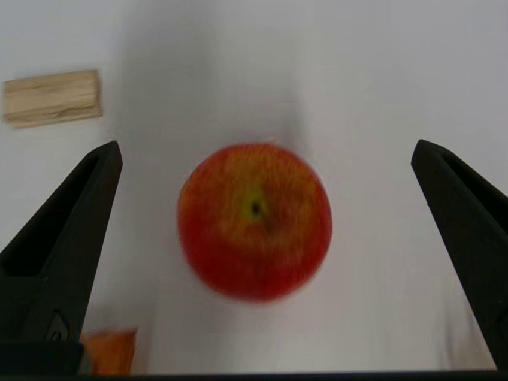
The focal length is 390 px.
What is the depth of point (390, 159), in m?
0.266
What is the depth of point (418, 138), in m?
0.273
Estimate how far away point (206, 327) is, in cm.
22.4
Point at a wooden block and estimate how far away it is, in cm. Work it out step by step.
Pixel: (51, 97)
Edge pixels: (2, 106), (100, 92)
Span in the image = sqrt((100 - 2)^2 + (106 - 92)^2) = 99 px
Physical span ≈ 6.4 cm
Depth = focal length * physical span / span in the image = 390 * 6.4 / 99 = 25.2 cm
